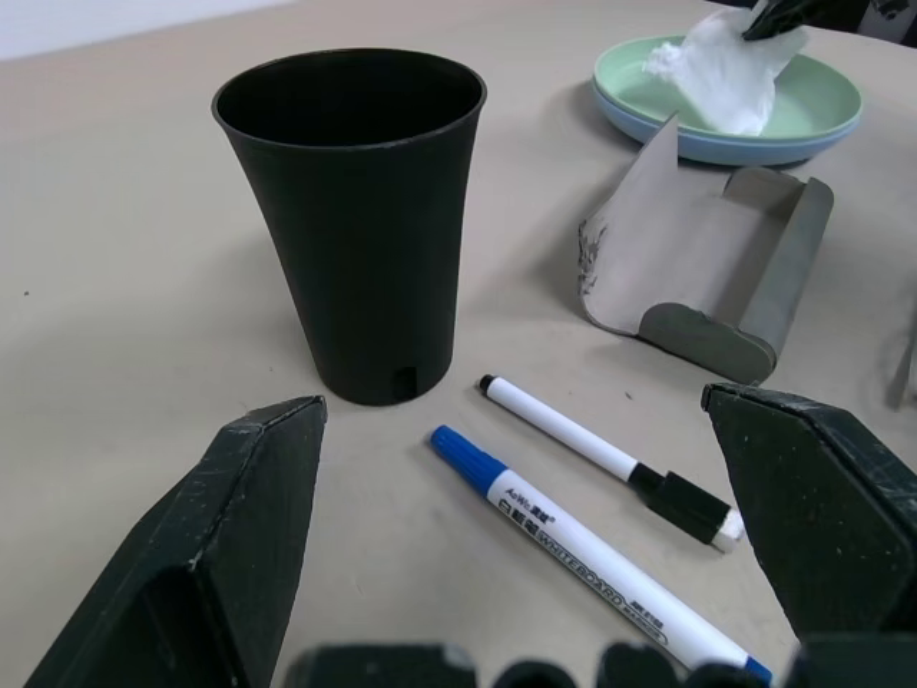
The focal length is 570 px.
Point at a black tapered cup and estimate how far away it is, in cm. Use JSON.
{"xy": [353, 214], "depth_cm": 15.4}
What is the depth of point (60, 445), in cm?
20.4
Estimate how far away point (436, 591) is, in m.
0.169
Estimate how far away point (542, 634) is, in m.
0.161
